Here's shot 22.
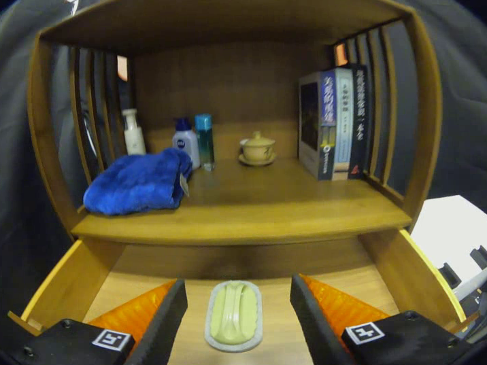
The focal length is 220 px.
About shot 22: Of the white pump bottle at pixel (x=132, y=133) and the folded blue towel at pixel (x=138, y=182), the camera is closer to the folded blue towel.
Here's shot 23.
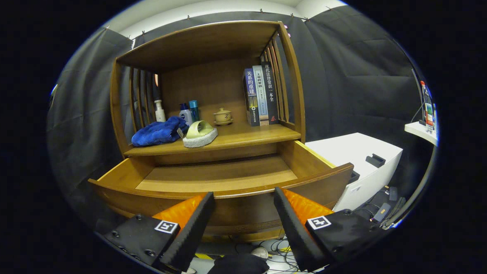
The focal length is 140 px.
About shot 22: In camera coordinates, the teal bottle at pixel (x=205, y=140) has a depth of 51.7cm.
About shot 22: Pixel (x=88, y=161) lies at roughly 35.0cm from the camera.
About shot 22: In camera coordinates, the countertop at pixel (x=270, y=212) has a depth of 33.6cm.
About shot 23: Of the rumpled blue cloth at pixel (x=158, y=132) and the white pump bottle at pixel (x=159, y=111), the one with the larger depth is the white pump bottle.
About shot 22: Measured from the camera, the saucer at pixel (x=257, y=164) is 53.9cm away.
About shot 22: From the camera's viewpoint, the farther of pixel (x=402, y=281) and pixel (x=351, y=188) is pixel (x=351, y=188).
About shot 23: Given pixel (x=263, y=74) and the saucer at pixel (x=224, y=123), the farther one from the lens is the saucer at pixel (x=224, y=123).
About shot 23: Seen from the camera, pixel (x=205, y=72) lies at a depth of 61.1cm.
